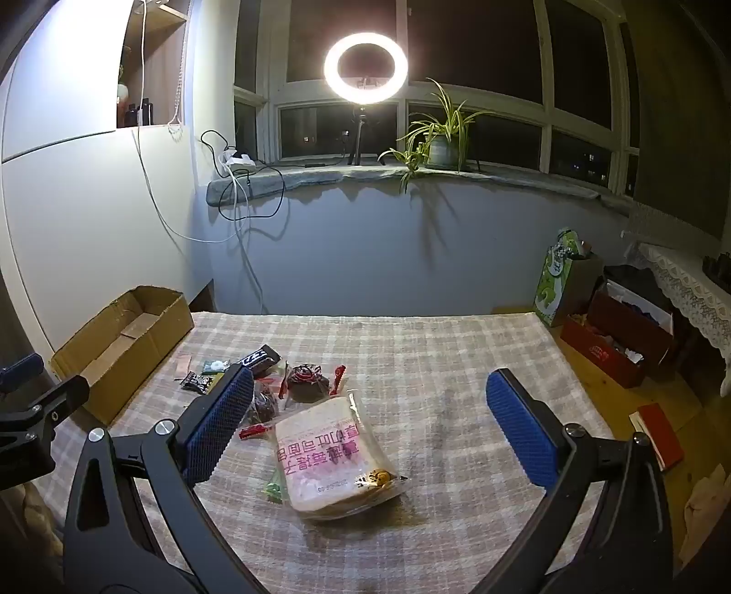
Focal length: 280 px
Estimate the distance that separates the point at <262, 211> and the point at <305, 65>.
A) 22.0 centimetres
B) 102.6 centimetres
C) 221.7 centimetres
D) 47.5 centimetres
B) 102.6 centimetres
Calculate the distance from the point at <143, 231> to the point at <370, 361>.
A) 108.2 centimetres
B) 34.5 centimetres
C) 61.0 centimetres
C) 61.0 centimetres
please estimate depth for the point at <305, 65>
A) 69.2 centimetres
B) 113.2 centimetres
B) 113.2 centimetres
